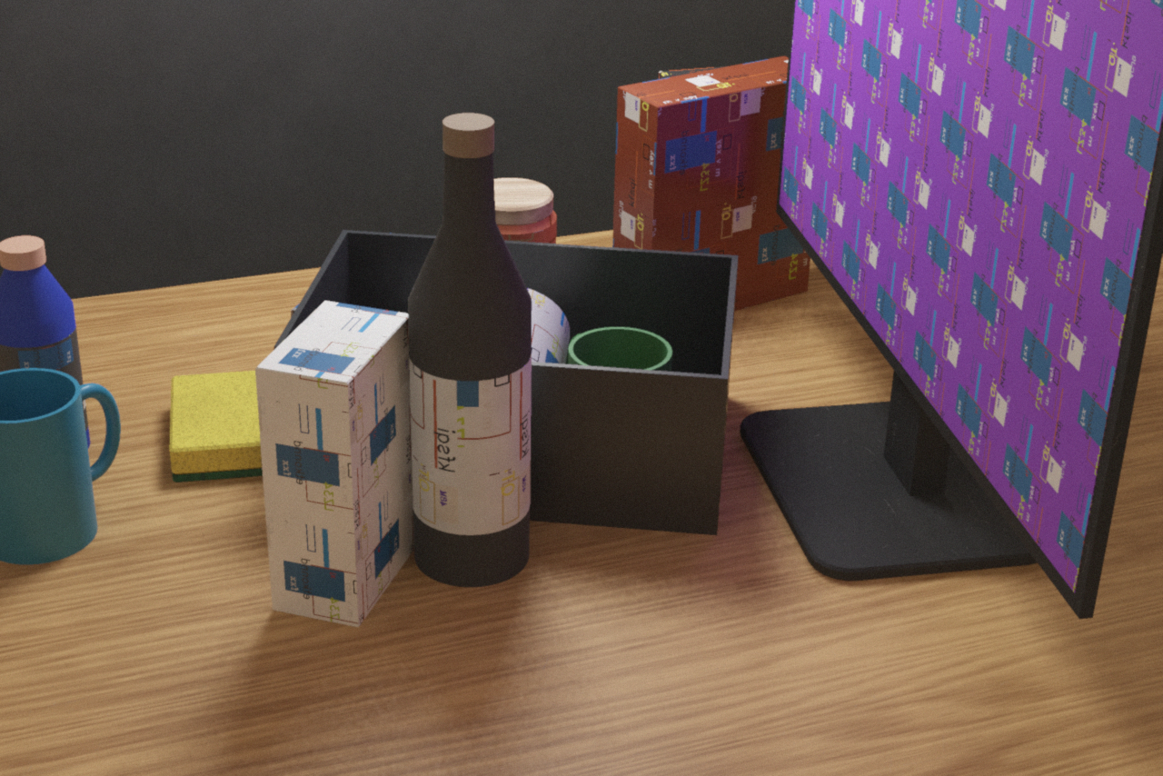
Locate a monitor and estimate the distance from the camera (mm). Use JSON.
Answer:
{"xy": [972, 278], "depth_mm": 1073}

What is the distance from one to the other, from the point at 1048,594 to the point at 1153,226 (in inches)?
14.25

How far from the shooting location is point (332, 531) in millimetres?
1069

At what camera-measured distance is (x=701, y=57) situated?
1952 millimetres

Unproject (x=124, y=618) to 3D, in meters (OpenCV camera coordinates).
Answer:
(-0.285, 0.143, 1.102)

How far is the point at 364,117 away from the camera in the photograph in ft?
6.04

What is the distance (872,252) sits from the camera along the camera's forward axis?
1.24 m

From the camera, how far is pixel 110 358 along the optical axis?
1411 mm

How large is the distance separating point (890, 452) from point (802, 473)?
0.07m

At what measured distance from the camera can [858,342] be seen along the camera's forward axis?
1.47 metres

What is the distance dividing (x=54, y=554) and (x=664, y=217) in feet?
1.81

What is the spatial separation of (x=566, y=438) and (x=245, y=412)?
256 millimetres

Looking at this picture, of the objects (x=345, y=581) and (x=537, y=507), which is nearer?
(x=345, y=581)

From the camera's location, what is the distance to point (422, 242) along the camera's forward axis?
1.34m

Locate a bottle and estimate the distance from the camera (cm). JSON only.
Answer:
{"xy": [470, 380], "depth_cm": 106.9}

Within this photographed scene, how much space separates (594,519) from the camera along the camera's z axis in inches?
47.47

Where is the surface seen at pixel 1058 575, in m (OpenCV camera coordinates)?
(0.265, 0.104, 0.984)

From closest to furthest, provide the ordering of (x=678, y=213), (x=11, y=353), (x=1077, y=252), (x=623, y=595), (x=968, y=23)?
(x=1077, y=252)
(x=968, y=23)
(x=623, y=595)
(x=11, y=353)
(x=678, y=213)

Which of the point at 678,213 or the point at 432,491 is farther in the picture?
the point at 678,213
